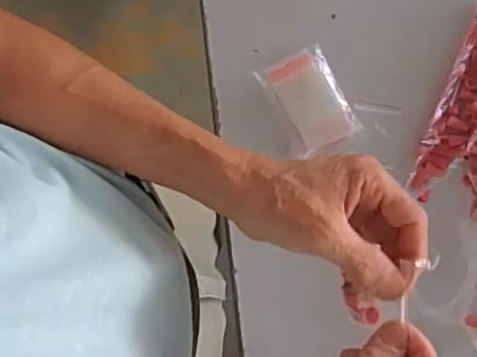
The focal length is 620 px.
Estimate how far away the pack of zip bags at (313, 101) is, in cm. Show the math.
Opposite edges: (285, 57), (331, 147)
Actual size: about 10.7 cm
Apparent size = sqrt((331 - 285)^2 + (147 - 57)^2) = 101 px
Distance from the camera = focal length * actual size / apparent size = 620 * 10.7 / 101 = 65.7 cm
